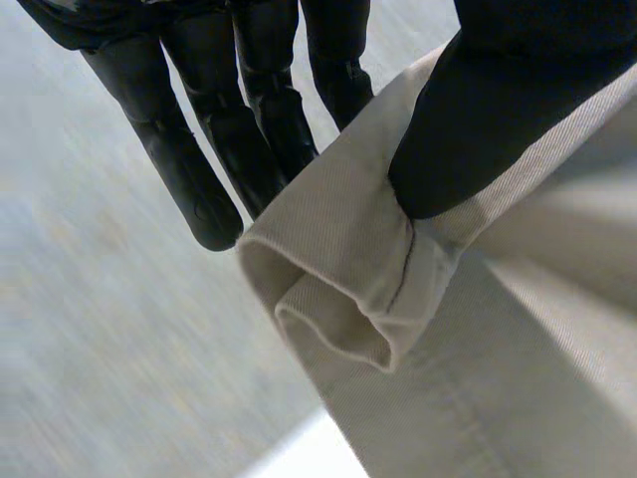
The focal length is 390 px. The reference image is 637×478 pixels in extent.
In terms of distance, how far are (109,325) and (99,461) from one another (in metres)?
0.184

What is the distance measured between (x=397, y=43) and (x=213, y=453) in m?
0.723

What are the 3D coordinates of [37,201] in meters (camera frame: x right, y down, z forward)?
(-0.376, -0.054, 0.516)

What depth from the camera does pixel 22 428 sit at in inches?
19.81

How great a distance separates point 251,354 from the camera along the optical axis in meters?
0.585

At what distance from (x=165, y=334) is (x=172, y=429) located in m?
0.136

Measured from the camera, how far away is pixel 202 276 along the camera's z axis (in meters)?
0.571

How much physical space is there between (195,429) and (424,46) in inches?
28.68

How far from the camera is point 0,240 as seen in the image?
50.3 cm

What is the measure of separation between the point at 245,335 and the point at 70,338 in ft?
0.766

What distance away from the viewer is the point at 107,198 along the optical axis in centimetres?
54.0

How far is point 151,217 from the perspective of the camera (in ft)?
1.820

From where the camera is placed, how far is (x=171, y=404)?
1.813 ft

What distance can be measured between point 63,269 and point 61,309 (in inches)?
2.10

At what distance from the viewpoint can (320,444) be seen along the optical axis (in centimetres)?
51.2

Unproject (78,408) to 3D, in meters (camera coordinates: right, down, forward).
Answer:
(-0.325, 0.224, 0.521)

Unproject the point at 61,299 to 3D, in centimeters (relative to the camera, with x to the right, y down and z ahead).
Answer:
(-34.7, 7.6, 52.0)

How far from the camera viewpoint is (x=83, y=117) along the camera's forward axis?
1.753ft
